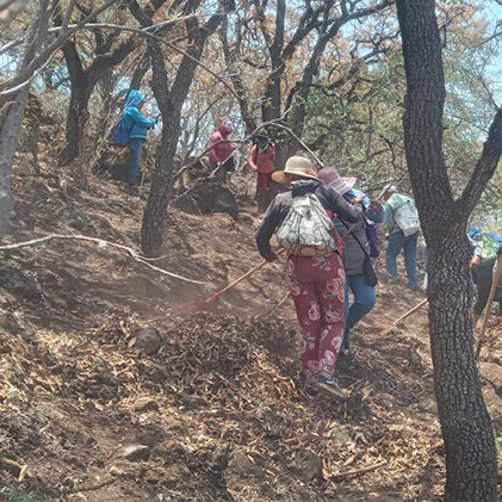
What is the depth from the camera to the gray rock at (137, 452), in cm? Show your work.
Opposite edges: (121, 452), (150, 452)
Real span across the view ≈ 16.5 cm
Span in pixels = 150 − 121 = 29 px
Focal length ≈ 680 px
Depth = focal length × real span ÷ span in pixels = 680 × 16.5 ÷ 29 = 386.9 cm
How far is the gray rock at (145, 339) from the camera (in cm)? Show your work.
Opposite edges: (127, 342), (162, 342)
Real span across the view ≈ 26.8 cm
Span in pixels = 162 − 127 = 35 px
Depth = focal length × real span ÷ span in pixels = 680 × 26.8 ÷ 35 = 520.7 cm
